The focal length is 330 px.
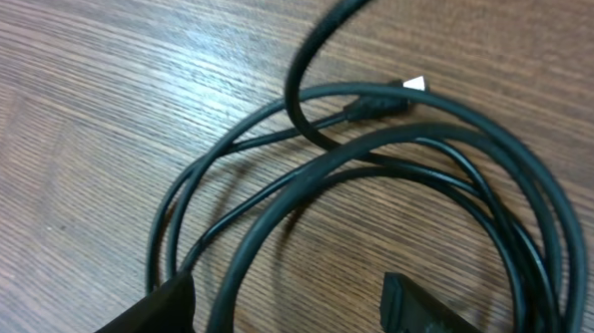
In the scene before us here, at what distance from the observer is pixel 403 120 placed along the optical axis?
0.115 m

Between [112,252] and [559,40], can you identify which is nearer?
[559,40]

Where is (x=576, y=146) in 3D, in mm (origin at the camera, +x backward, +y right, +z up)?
(-102, 88, 6)

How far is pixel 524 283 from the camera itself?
0.101m

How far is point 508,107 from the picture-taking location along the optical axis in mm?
107

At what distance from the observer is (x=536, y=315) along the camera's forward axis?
0.100 metres

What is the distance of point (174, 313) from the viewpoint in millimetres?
77

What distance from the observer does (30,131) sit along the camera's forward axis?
160mm

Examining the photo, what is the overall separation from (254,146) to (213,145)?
1.9cm

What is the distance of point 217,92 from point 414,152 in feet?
0.268

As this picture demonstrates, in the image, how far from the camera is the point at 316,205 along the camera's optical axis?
0.396ft

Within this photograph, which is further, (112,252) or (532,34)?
(112,252)

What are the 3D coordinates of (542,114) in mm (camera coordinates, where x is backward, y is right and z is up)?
(-105, 79, 17)

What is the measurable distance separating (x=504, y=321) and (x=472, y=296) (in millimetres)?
12

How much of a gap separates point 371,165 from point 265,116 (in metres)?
0.044

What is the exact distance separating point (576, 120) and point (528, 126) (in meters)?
0.013

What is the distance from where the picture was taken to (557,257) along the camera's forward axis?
0.099 meters

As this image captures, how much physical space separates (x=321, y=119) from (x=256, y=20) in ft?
0.168

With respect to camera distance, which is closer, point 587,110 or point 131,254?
point 587,110

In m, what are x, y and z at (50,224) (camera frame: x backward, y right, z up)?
(-0.153, -0.119, -0.028)

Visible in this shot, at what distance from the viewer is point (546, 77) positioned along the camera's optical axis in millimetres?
105
